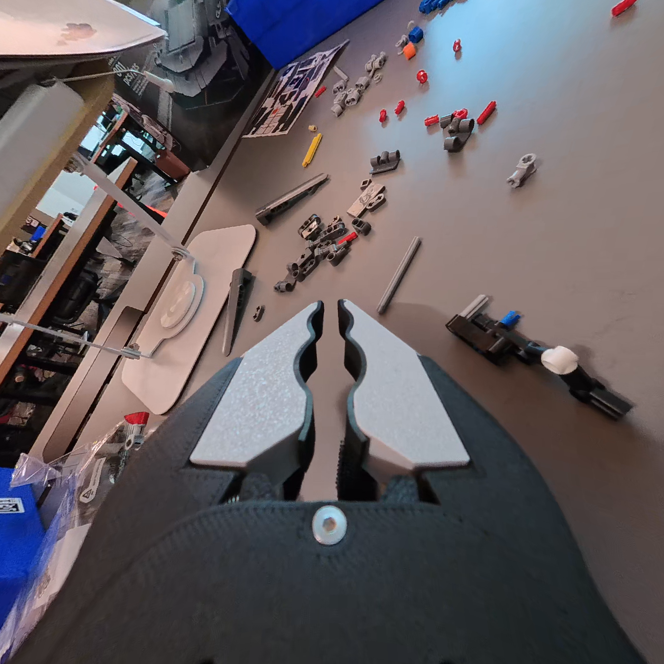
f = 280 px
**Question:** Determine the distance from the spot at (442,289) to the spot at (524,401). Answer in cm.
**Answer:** 7.1 cm

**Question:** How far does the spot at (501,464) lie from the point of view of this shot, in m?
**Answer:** 0.063 m

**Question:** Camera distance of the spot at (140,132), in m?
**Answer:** 3.694 m

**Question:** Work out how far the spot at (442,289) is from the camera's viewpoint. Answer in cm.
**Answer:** 16.1 cm

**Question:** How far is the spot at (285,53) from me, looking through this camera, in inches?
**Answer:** 18.7 in

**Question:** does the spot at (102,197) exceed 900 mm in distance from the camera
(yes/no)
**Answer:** yes

